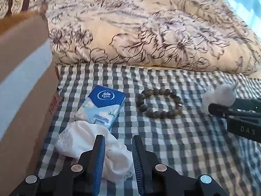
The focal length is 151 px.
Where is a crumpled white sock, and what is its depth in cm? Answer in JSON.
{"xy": [115, 160], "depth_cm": 15.2}
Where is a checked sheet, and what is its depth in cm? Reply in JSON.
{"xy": [172, 134], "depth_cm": 21.0}
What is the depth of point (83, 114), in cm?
20.7
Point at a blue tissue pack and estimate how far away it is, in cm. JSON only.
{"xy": [102, 107], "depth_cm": 21.7}
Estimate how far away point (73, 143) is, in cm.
15.2
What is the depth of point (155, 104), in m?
0.253
